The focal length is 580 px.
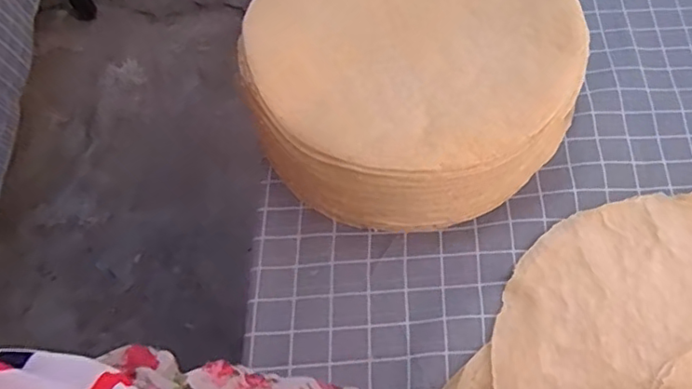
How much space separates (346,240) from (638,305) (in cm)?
32.1

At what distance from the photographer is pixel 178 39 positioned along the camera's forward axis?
5.823 feet

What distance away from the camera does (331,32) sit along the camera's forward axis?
633 mm

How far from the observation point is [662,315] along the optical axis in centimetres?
56.7

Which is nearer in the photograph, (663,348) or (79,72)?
(663,348)

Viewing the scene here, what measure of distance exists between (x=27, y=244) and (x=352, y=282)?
1247 millimetres

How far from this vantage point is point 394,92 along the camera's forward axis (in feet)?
1.98

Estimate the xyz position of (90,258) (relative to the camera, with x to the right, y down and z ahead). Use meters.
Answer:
(-0.587, 0.144, 1.534)

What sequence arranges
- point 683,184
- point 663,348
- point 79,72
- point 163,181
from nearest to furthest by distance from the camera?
point 663,348, point 683,184, point 163,181, point 79,72

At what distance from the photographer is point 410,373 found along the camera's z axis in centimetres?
59.8

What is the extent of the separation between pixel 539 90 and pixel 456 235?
0.19 m

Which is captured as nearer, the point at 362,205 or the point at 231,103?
the point at 362,205

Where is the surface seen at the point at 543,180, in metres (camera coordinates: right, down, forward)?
(0.233, -0.016, 0.658)

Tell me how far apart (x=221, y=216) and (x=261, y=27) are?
894mm

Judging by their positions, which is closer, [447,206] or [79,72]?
[447,206]

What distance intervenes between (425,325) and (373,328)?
0.178ft

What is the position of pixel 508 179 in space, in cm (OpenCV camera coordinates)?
(17.8, -1.6, 61.6)

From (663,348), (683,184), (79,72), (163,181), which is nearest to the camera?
(663,348)

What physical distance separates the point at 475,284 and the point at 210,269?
93.0cm

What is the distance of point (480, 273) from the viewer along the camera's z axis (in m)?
0.62

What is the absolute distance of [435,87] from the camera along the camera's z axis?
1.979ft

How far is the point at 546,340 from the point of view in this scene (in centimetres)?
58.3

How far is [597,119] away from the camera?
679mm
